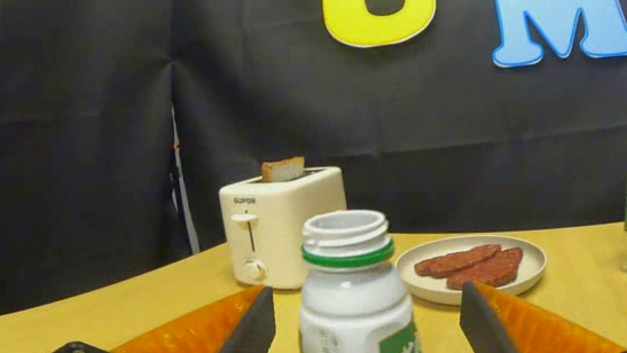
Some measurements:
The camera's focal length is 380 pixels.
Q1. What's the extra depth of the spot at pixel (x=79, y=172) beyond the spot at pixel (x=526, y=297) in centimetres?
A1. 41.7

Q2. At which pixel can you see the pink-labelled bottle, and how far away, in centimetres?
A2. Not found

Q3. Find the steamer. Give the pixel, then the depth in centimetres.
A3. No steamer in view

